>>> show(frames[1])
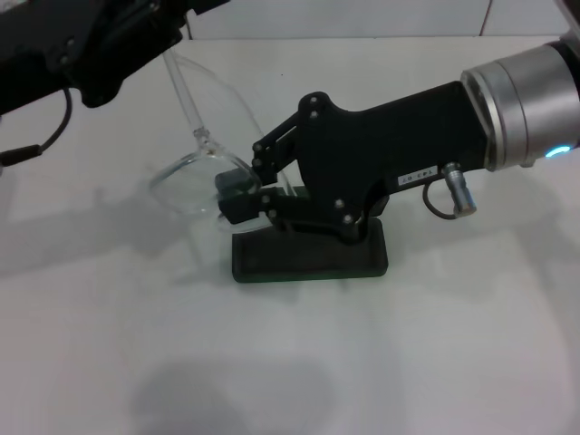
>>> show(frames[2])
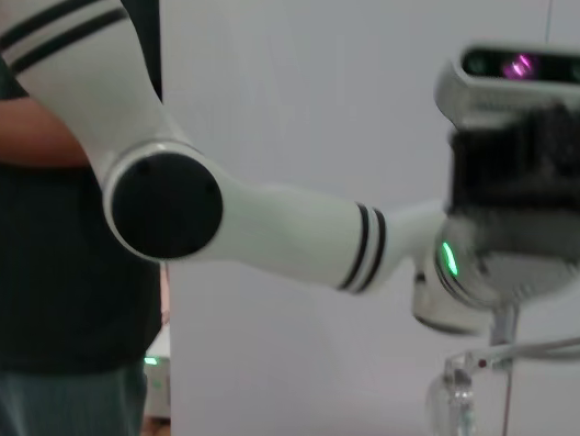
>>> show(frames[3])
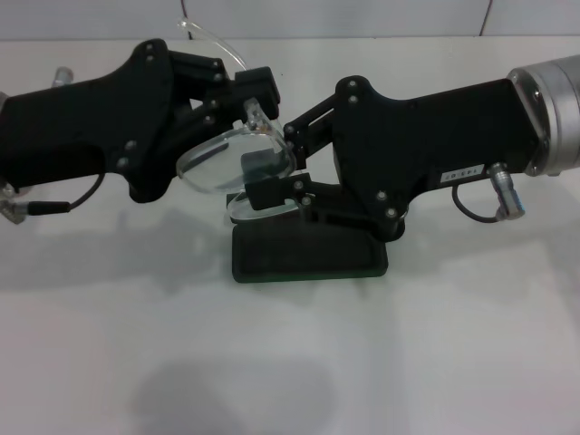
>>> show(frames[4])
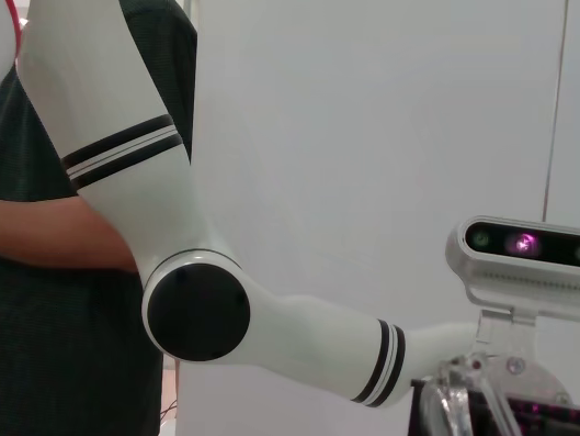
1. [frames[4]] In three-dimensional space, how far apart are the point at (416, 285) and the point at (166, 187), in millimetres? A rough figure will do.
The vector from the point at (416, 285) to the point at (166, 187) has a length of 394 mm.
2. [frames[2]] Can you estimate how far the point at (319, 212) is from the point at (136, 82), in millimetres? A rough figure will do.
The Euclidean distance from the point at (136, 82) to the point at (319, 212) measures 126 mm.
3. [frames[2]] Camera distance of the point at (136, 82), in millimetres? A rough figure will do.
The point at (136, 82) appears at a camera distance of 348 mm.
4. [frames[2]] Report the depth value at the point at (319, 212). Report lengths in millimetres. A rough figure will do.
The camera is separated from the point at (319, 212) by 395 mm.
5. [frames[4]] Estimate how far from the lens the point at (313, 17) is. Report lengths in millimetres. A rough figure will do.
The depth of the point at (313, 17) is 717 mm.
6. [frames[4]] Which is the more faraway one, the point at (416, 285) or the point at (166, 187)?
Between the point at (416, 285) and the point at (166, 187), the greater distance from the camera belongs to the point at (416, 285).
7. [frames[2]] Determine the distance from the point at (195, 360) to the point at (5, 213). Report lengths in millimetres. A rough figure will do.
The point at (195, 360) and the point at (5, 213) sit about 284 mm from each other.
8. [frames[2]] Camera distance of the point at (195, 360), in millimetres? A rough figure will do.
The depth of the point at (195, 360) is 764 mm.
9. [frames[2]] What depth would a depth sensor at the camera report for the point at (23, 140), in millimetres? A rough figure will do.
Relative to the camera, the point at (23, 140) sits at a depth of 743 mm.
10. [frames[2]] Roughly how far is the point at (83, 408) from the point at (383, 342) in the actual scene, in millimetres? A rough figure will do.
In the real scene, the point at (83, 408) and the point at (383, 342) are separated by 437 mm, point to point.
